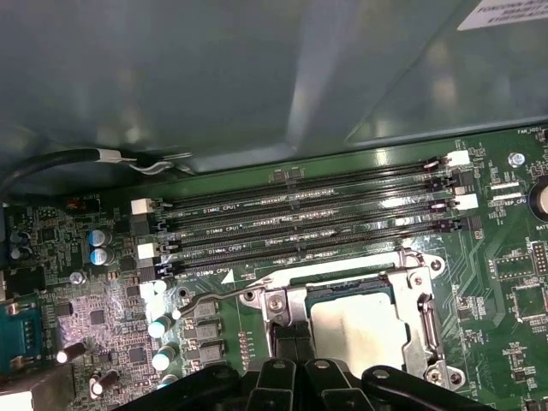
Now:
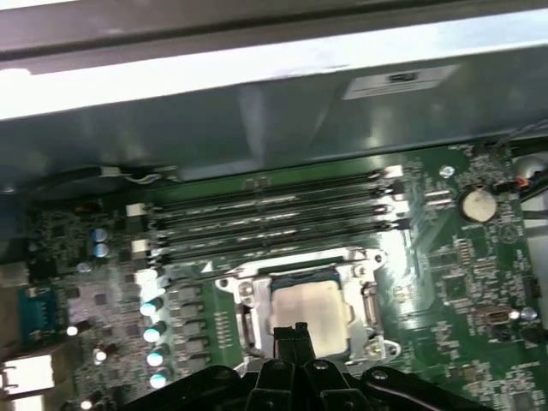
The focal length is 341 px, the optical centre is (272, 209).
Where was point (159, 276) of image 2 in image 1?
[170, 288]
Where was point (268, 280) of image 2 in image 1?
[303, 292]
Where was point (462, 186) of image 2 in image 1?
[535, 177]
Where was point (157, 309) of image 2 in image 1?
[168, 329]
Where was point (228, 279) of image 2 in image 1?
[254, 292]
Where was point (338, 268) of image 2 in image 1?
[390, 277]
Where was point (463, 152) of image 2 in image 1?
[535, 137]
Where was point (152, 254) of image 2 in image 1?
[162, 262]
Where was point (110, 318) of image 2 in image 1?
[110, 341]
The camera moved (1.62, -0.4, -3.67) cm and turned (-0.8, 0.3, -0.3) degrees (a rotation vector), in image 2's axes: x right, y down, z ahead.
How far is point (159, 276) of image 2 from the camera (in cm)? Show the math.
In image 1: (170, 288)
Lens distortion: small
With the camera's turn undone = (170, 288) rotated by (0.8, -0.3, 0.3) degrees = (168, 283)
Disparity in x = 168 - 159 = 9 px, too small to triangulate
Depth by eye ≈ 20.2 cm
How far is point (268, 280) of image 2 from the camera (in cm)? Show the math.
In image 1: (303, 292)
Lens distortion: small
With the camera's turn undone = (303, 292) rotated by (0.8, -0.3, 0.3) degrees = (301, 287)
Disparity in x = 301 - 268 = 33 px
Pixels from centre = 301 - 272 = 29 px
Depth = (focal length · move right - pixels from centre · move ahead) / disparity = (341 · 1.62 - 29 · (-3.67)) / 33 = (552.42 - (-106.43)) / 33 = 658.85 / 33 = 20.0 cm
